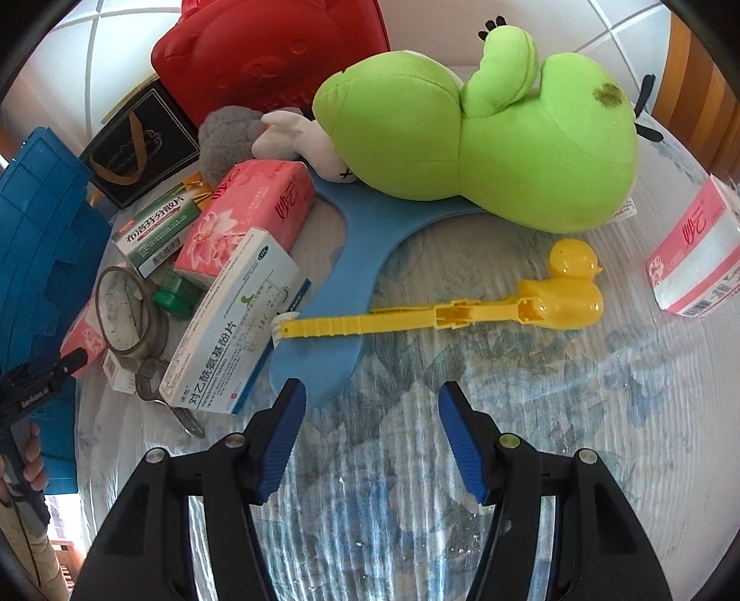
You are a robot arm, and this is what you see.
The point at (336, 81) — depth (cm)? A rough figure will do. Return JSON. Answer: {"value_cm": 12}
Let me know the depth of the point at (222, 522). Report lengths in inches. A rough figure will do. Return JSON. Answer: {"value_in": 2}
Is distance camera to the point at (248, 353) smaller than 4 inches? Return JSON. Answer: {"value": false}
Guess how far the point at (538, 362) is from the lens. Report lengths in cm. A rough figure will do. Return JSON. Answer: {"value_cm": 16}
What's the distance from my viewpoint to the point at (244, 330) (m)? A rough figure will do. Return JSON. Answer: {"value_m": 0.17}
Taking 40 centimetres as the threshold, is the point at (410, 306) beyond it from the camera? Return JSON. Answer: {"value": false}
